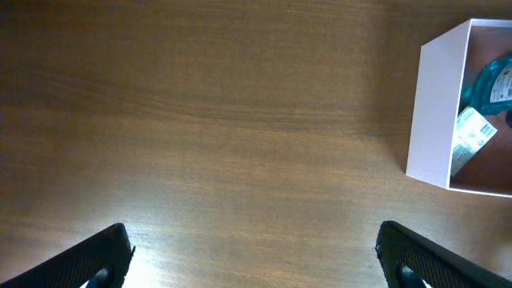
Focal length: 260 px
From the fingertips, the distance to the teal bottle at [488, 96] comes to 39.9 cm.
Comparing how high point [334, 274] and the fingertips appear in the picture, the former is lower.
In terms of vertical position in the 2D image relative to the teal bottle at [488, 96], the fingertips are further down.
